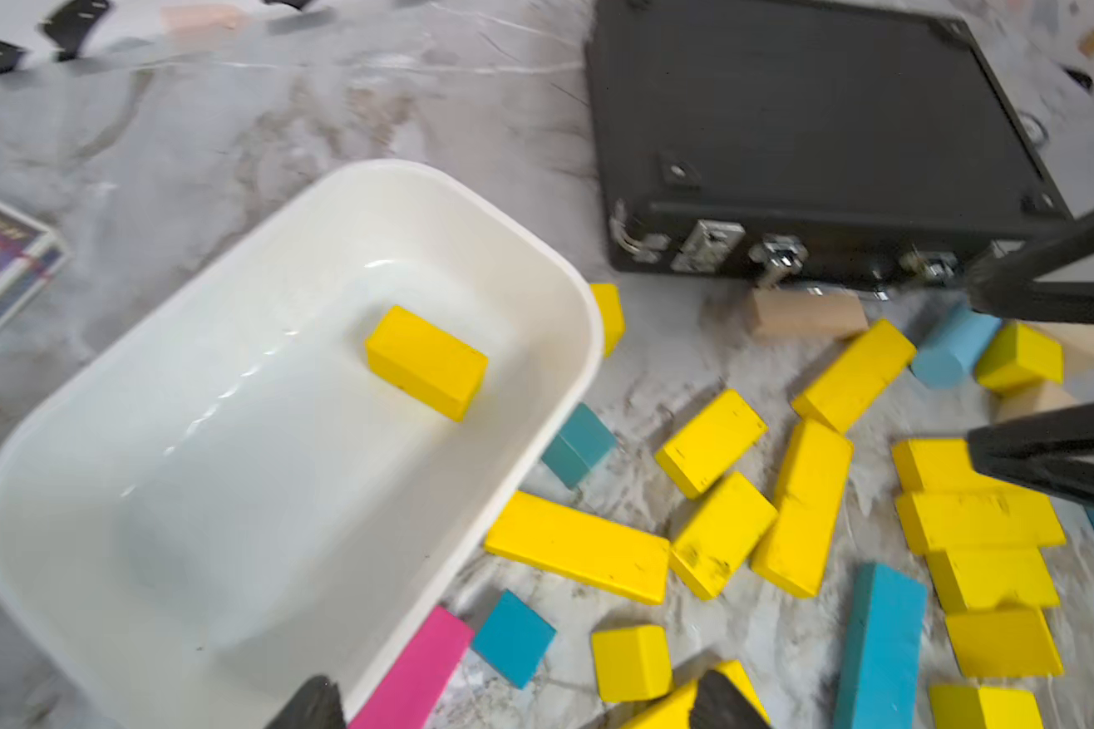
- is the small teal cube at (x=514, y=636) thinner than 4.6 cm across
Yes or no?
= Yes.
- I'd like the distance from the camera to the short yellow block at (x=879, y=352). Measure in cm. Digits only.
= 35.0
